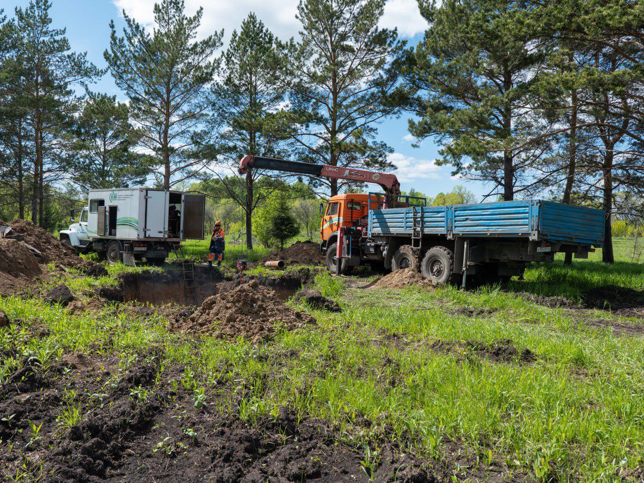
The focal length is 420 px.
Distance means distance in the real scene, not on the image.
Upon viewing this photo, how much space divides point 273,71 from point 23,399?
19.9 metres

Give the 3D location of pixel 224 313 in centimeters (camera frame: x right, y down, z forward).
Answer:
(-148, 108, 633)

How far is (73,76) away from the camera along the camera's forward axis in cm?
2425

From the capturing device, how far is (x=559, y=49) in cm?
1312

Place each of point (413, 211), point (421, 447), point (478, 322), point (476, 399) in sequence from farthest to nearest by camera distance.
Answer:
1. point (413, 211)
2. point (478, 322)
3. point (476, 399)
4. point (421, 447)

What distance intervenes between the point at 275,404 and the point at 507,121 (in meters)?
16.0

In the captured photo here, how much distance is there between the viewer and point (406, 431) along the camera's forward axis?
3.33 meters

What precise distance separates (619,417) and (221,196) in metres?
22.3

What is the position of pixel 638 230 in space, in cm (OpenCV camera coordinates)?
(1634, -59, 2240)

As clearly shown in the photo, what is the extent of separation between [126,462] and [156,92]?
71.9ft

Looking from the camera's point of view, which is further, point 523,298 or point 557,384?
point 523,298

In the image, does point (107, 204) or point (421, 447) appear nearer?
point (421, 447)

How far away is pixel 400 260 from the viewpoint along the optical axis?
12820 millimetres

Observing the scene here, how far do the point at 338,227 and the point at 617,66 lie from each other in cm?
1100

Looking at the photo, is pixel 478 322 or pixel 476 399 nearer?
pixel 476 399

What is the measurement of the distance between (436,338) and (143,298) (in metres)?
8.94

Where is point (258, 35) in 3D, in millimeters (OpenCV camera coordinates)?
(-3446, -11152, 22757)

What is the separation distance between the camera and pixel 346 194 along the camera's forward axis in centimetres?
1436

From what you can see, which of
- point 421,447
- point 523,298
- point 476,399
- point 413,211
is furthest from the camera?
point 413,211

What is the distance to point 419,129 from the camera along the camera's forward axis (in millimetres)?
18449

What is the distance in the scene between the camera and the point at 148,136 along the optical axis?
2202cm

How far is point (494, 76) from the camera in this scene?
17004mm

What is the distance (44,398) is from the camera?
3.60 m
